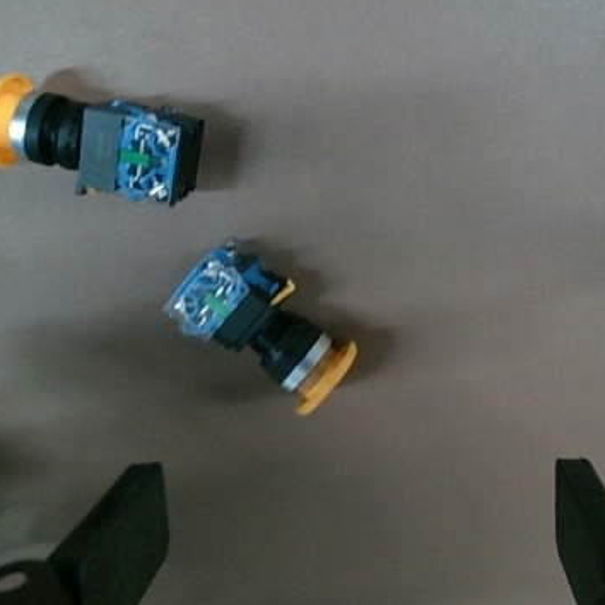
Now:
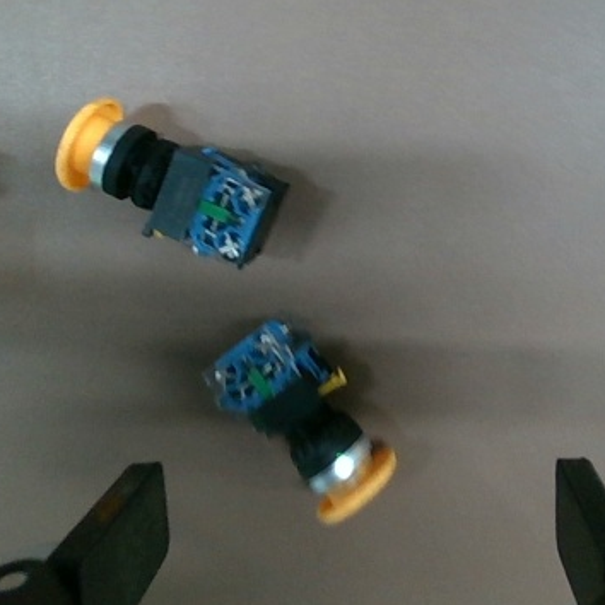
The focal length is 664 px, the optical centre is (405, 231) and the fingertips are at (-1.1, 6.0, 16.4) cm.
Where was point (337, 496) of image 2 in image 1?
[307, 390]
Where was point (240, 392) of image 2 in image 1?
[200, 316]
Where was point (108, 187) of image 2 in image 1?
[33, 156]
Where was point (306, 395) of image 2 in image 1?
[259, 308]
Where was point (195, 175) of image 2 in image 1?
[109, 128]
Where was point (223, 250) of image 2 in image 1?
[152, 192]
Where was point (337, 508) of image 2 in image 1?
[311, 401]
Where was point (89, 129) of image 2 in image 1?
[0, 105]
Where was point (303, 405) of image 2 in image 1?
[259, 317]
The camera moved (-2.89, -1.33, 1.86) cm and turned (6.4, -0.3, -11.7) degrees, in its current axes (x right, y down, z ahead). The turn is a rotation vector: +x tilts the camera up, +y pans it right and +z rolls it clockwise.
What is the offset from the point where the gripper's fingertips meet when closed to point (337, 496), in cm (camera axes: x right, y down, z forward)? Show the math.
Match in image 1: (307, 390)
Lens distortion: small
Without the rotation = (307, 390) rotated by (-6.4, 0.3, 11.7) degrees = (269, 446)
Shift in x = 269 - 337 = -68 px
Pixels from centre = 269 - 405 = -136 px
Depth = (focal length * move right - pixels from centre * move ahead) / shift = (664 * (-2.89) - (-136) * 1.86) / (-68) = (-1918.96 - (-252.96)) / (-68) = -1666 / (-68) = 24.5 cm
Right of the camera = (x - centre x) * depth / focal length = (337 - 405) * 24.5 / 664 = -2.5 cm
Down from the camera = (y - centre y) * depth / focal length = (496 - 231) * 24.5 / 664 = 9.8 cm
From the fingertips = (right, down, depth) - fingertips = (-2.5, 9.8, 24.5) - (-1.1, 6.0, 16.4) = (-1.4, 3.8, 8.1) cm
Between the fingers? no
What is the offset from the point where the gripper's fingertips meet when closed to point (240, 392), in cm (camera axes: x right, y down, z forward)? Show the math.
Match in image 1: (200, 316)
Lens distortion: small
Without the rotation = (200, 316) rotated by (-6.4, 0.3, 11.7) degrees = (180, 348)
Shift in x = 180 - 240 = -60 px
Pixels from centre = 180 - 405 = -225 px
Depth = (focal length * move right - pixels from centre * move ahead) / shift = (664 * (-2.89) - (-225) * 1.86) / (-60) = (-1918.96 - (-418.5)) / (-60) = -1500.46 / (-60) = 25.0 cm
Right of the camera = (x - centre x) * depth / focal length = (240 - 405) * 25.0 / 664 = -6.2 cm
Down from the camera = (y - centre y) * depth / focal length = (392 - 231) * 25.0 / 664 = 6.1 cm
From the fingertips = (right, down, depth) - fingertips = (-6.2, 6.1, 25.0) - (-1.1, 6.0, 16.4) = (-5.1, 0.1, 8.6) cm
Between the fingers? no
